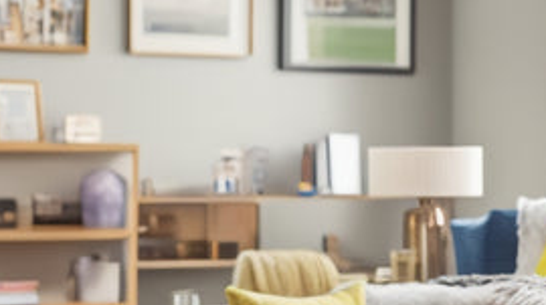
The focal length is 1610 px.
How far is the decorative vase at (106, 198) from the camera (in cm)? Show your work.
Edge pixels: (104, 168), (104, 228)
Physical span ≈ 24.4 cm
Span in pixels = 228 − 168 = 60 px
Depth = focal length × physical span ÷ span in pixels = 1610 × 24.4 ÷ 60 = 654.7 cm
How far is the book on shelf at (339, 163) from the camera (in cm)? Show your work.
Edge pixels: (339, 132), (339, 195)
Physical span ≈ 27.4 cm
Span in pixels = 195 − 132 = 63 px
Depth = focal length × physical span ÷ span in pixels = 1610 × 27.4 ÷ 63 = 700.2 cm
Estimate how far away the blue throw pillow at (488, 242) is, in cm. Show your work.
Edge pixels: (452, 242), (518, 242)
Physical span ≈ 22.8 cm
Span in pixels = 518 − 452 = 66 px
Depth = focal length × physical span ÷ span in pixels = 1610 × 22.8 ÷ 66 = 556.2 cm
